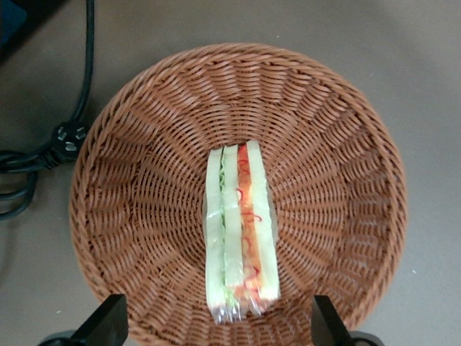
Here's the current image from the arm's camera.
Which vertical edge of the picture, right or left, is furthest from the basket at (x=146, y=162)?
=> Right
From which side should air be blown at the basket at (x=146, y=162) to move it toward the photo's middle, right or left?
=> Left
